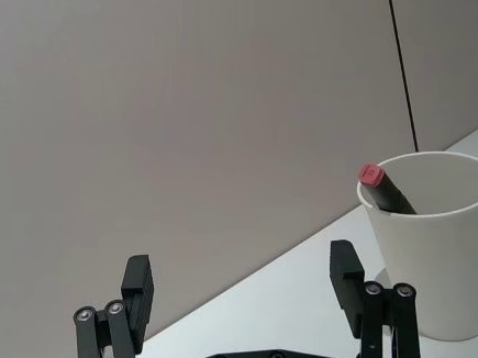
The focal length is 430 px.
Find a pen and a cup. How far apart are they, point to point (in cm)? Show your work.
Pen: at (389, 199), depth ≈ 27.1 cm
Cup: at (437, 250), depth ≈ 27.2 cm
Gap in the image plane ≈ 4.6 cm
Depth gap = 27.2 - 27.1 = 0.1 cm
Straight-line distance = √(gap in the image plane² + depth gap²) = √(4.6² + 0.1²) = 4.6 cm
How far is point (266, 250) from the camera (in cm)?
44.8
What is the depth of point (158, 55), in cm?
36.9
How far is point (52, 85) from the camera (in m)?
0.330
